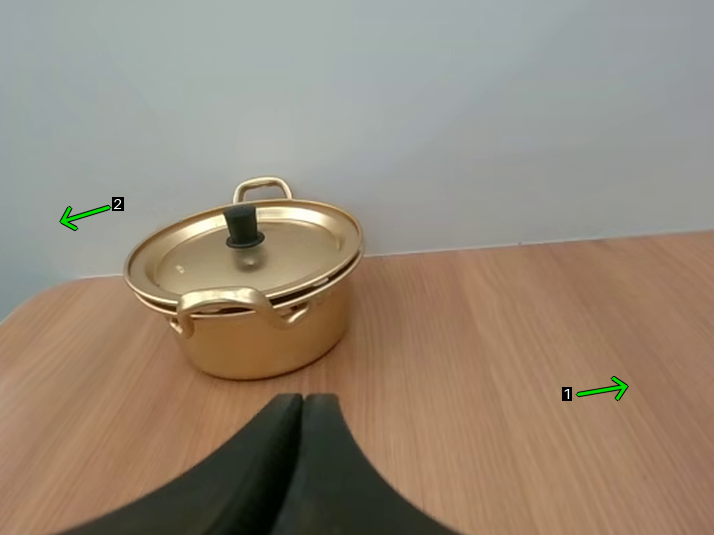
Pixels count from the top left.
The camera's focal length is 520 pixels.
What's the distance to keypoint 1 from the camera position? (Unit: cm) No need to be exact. 31
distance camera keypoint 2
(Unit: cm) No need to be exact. 50
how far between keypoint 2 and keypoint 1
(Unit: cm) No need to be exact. 50
